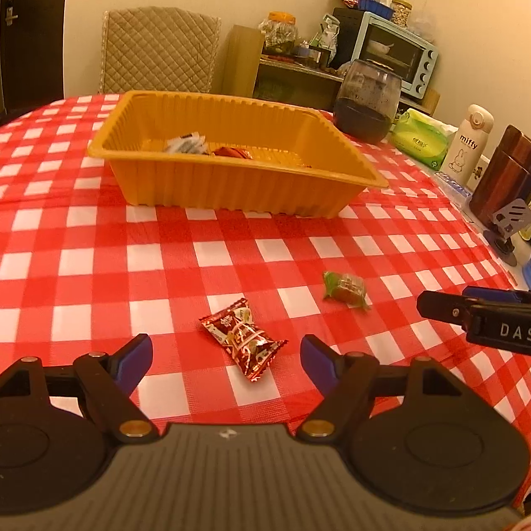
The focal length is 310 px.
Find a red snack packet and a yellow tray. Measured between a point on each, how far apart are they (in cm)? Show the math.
Red snack packet: pixel (248, 345), depth: about 18.5 cm
Yellow tray: pixel (306, 170), depth: about 24.7 cm
Gap across the image: about 13.8 cm
Depth gap = 24.7 - 18.5 = 6.2 cm
Straight-line distance = sqrt(gap across the image^2 + depth gap^2) = sqrt(13.8^2 + 6.2^2) = 15.1 cm
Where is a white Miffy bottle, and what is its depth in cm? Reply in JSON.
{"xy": [470, 140], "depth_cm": 42.4}
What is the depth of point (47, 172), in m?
0.300
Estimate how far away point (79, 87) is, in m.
1.115
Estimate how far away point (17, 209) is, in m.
0.250
